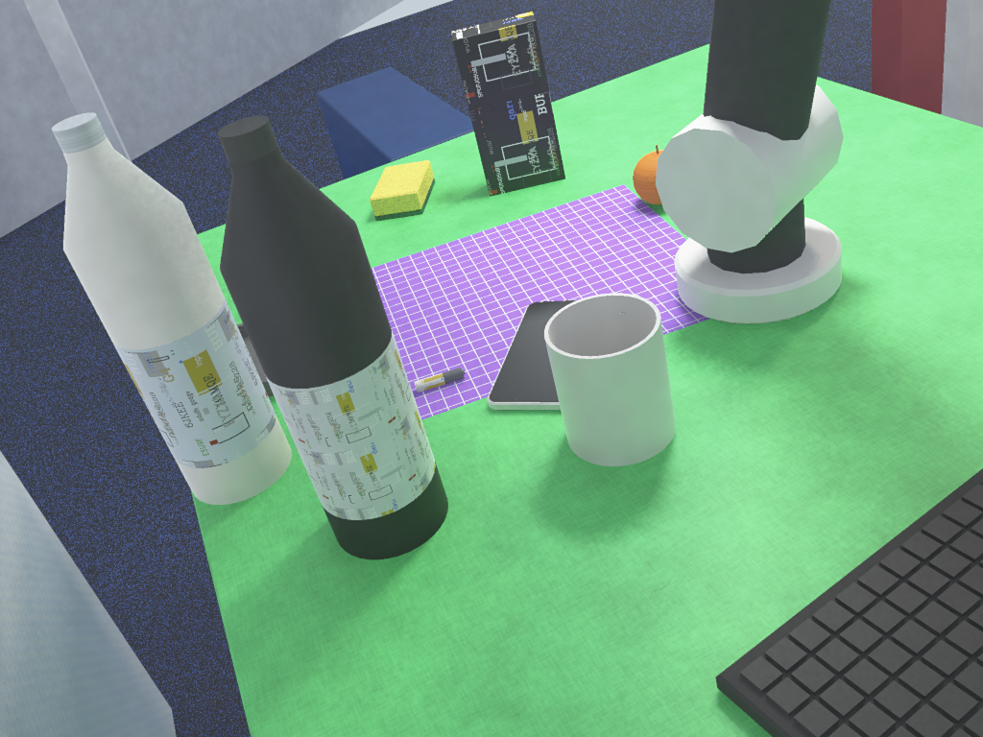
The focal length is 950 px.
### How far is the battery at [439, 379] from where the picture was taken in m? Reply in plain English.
The camera is 0.839 meters from the battery at [439, 379].

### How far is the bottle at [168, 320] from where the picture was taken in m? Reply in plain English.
The camera is 0.680 meters from the bottle at [168, 320].

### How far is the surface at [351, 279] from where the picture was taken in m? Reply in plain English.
The camera is 0.577 meters from the surface at [351, 279].

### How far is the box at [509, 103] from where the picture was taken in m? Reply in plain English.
The camera is 1.090 meters from the box at [509, 103].

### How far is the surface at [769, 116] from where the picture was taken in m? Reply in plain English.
The camera is 0.730 meters from the surface at [769, 116].

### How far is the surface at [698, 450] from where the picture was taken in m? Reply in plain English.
The camera is 0.703 meters from the surface at [698, 450].

